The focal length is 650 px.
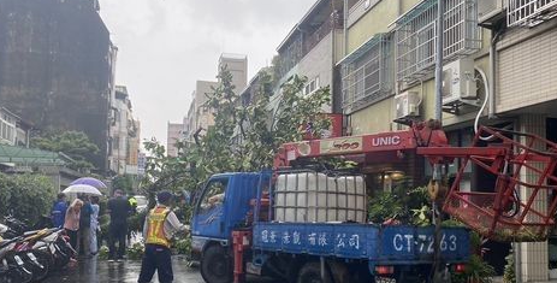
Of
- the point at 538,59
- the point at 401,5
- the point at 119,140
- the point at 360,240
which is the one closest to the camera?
the point at 360,240

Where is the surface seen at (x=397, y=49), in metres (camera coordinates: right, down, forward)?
(3.06, -2.35, 16.58)

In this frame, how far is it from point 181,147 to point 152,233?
24.7ft

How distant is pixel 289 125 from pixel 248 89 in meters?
24.5

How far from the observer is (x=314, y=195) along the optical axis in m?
10.4

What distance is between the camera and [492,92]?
12.3 metres

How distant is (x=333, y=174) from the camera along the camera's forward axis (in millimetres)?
10766

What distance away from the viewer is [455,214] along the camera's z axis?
29.6 feet

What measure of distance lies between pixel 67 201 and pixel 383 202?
31.2ft

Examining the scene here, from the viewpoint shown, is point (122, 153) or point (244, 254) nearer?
point (244, 254)

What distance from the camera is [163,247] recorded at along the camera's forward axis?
9.86m

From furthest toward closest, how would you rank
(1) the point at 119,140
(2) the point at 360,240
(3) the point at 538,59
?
(1) the point at 119,140
(3) the point at 538,59
(2) the point at 360,240

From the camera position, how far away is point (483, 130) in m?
8.98

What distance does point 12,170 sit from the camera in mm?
25510

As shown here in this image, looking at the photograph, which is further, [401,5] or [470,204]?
[401,5]

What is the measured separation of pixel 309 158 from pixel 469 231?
2.98 meters

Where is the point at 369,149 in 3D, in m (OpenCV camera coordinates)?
(1.39, 0.13, 9.79)

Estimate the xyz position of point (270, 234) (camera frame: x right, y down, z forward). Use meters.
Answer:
(-0.13, 1.48, 10.29)

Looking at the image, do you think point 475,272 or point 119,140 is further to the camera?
point 119,140

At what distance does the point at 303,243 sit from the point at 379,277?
1.38 metres

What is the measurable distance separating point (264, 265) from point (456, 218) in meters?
3.32

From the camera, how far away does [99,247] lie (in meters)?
19.6

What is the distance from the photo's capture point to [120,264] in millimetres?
16050
